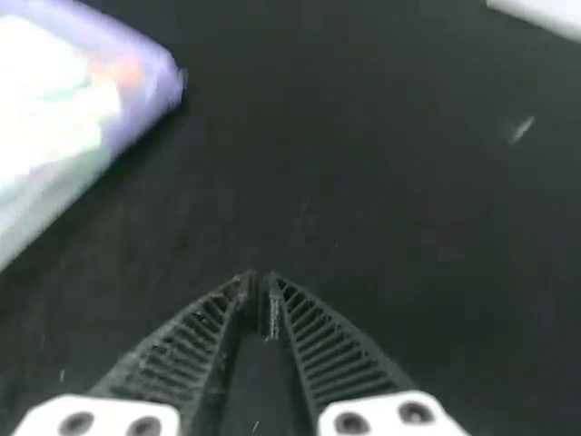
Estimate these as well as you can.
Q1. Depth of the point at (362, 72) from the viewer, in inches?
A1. I'd estimate 10.9 inches.

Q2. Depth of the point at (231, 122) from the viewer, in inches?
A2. I'd estimate 9.5 inches.

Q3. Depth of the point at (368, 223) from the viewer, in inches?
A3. I'd estimate 9.1 inches.

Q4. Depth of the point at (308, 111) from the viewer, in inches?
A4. I'd estimate 10.0 inches.

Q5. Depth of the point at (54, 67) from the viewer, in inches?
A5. I'd estimate 9.0 inches.

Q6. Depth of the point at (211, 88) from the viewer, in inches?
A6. I'd estimate 9.8 inches.

